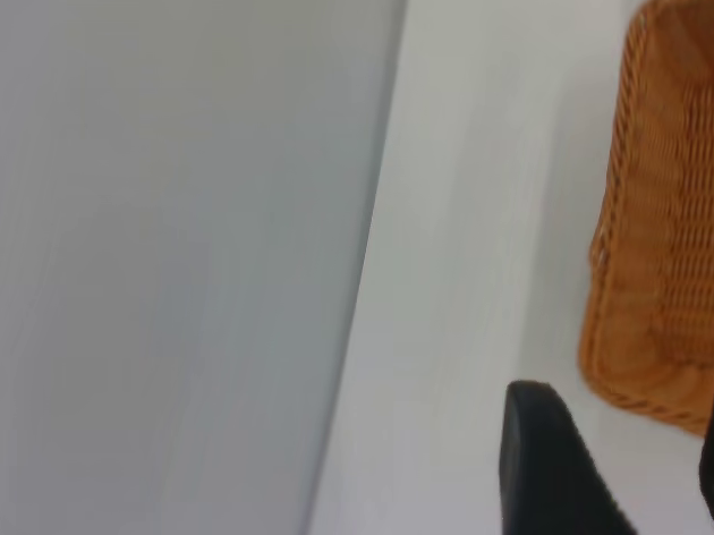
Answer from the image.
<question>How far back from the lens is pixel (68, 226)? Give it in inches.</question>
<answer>Approximately 21.8 inches.</answer>
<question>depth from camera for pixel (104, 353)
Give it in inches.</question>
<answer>It's 23.2 inches away.</answer>
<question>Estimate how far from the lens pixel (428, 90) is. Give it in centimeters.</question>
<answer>Approximately 76.9 centimeters.</answer>
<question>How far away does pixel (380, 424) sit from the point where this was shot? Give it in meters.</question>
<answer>Somewhere near 0.745 meters.</answer>
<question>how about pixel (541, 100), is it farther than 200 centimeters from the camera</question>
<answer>no</answer>
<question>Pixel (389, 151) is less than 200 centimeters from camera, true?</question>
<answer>yes</answer>
